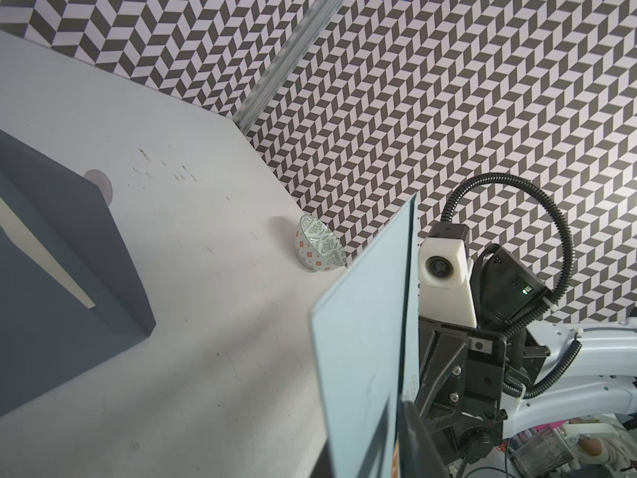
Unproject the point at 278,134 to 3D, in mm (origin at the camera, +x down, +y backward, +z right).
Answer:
(-257, -758, -95)

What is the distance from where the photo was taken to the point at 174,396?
0.251 m

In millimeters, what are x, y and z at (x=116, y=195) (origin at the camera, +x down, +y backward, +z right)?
(-44, -355, -224)

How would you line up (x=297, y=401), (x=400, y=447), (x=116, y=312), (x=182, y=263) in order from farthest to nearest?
(x=182, y=263) > (x=297, y=401) > (x=116, y=312) > (x=400, y=447)

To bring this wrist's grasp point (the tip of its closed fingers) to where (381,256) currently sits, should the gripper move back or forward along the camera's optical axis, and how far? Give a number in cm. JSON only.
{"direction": "back", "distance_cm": 2.7}

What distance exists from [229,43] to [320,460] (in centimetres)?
70.7

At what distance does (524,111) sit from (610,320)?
1.609ft

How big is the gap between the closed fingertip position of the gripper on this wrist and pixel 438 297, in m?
0.147

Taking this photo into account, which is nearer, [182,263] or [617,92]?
[182,263]

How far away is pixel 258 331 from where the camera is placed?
0.355 metres

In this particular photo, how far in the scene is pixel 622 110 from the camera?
0.455 metres

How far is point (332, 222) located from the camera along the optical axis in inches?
28.59

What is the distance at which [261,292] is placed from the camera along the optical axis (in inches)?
16.01

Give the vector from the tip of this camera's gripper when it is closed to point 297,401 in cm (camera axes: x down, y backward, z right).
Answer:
(13.0, -23.3, -4.1)

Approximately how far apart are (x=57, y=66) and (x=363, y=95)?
1.683ft

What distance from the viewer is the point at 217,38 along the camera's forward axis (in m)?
0.585

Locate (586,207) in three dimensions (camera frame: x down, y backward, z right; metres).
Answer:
(-0.068, -0.495, 0.584)

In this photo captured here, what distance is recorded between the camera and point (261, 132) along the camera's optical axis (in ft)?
2.549

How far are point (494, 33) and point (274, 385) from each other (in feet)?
2.424

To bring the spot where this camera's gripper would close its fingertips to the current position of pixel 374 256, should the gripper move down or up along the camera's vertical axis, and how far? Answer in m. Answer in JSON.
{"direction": "up", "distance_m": 0.053}

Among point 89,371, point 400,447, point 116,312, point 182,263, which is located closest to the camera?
point 400,447

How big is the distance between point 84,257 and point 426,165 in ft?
1.978

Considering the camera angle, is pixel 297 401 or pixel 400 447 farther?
pixel 297 401

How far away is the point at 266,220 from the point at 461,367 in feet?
1.409

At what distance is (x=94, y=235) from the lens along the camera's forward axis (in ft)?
0.880

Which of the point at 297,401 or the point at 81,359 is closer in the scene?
the point at 81,359

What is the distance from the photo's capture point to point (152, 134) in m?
0.479
